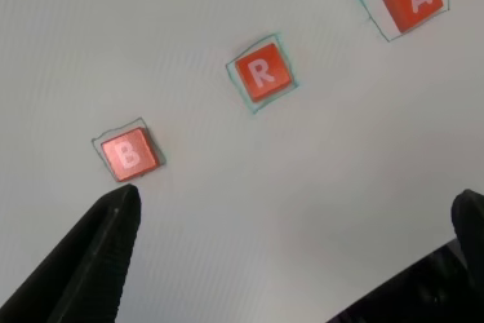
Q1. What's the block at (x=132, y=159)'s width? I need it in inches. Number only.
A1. 1.3

